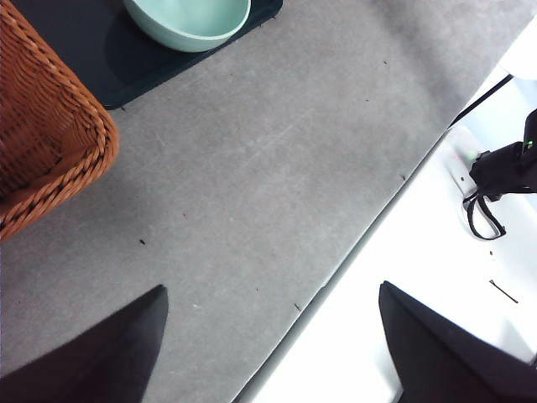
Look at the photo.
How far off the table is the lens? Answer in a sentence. The camera is at 0.342 m.
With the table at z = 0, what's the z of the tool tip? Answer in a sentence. The tips are 0.227 m up.
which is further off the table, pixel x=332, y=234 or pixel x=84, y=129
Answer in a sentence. It's pixel x=84, y=129.
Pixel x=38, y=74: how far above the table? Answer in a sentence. Its height is 0.054 m.
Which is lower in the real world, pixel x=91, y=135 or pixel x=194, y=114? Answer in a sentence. Pixel x=194, y=114 is lower.
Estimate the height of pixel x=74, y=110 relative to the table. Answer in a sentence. Its height is 0.056 m.
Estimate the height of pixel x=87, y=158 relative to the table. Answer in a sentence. It's 0.063 m up.
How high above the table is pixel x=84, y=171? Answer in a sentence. It's 0.063 m up.
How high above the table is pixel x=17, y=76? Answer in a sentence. It's 0.037 m up.
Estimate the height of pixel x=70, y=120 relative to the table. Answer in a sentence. Its height is 0.046 m.
